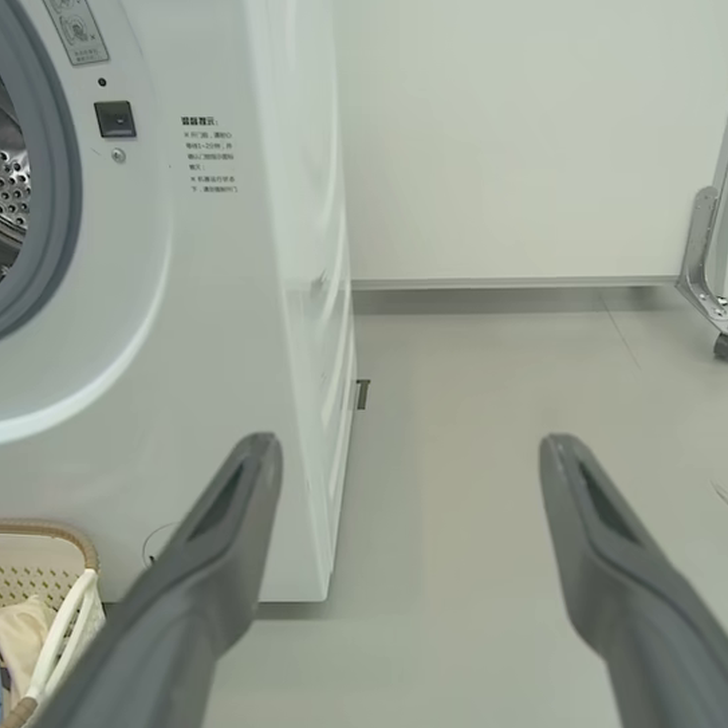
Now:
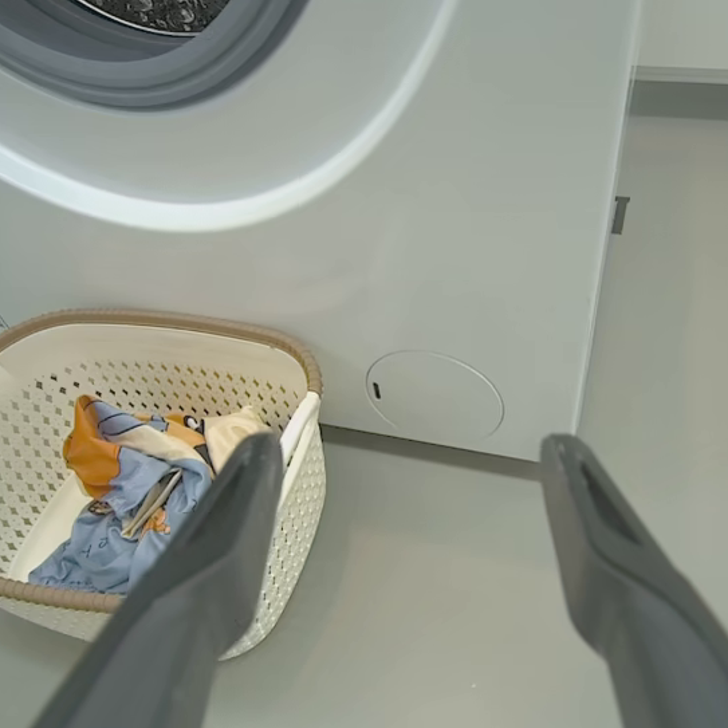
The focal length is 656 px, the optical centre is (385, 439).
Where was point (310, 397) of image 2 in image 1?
[87, 572]
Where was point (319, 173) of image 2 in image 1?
[81, 396]
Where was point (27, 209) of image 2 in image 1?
out of view
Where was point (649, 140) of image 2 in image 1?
[381, 335]
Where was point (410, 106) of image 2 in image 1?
[142, 348]
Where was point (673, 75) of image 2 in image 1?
[391, 286]
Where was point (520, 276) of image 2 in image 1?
hidden
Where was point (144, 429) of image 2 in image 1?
out of view
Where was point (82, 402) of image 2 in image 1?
out of view
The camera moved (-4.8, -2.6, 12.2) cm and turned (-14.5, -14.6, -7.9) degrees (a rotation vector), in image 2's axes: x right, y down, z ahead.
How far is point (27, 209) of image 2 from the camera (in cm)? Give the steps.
In image 1: out of view, so can't triangulate
Depth by eye: about 47.0 cm
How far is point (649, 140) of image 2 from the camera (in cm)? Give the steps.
In image 1: (381, 335)
Lens distortion: small
Corrected for the turn = (381, 335) rotated by (14.5, 14.6, 7.9) degrees = (587, 159)
Disparity in x = 587 - 649 = -62 px
Pixels from centre = 587 - 385 = 202 px
Depth = (focal length * move right - pixels from centre * move ahead) / disparity = (656 * (-4.8) - 202 * 12.2) / (-62) = (-3148.8 - 2464.4) / (-62) = -5613.2 / (-62) = 90.5 cm
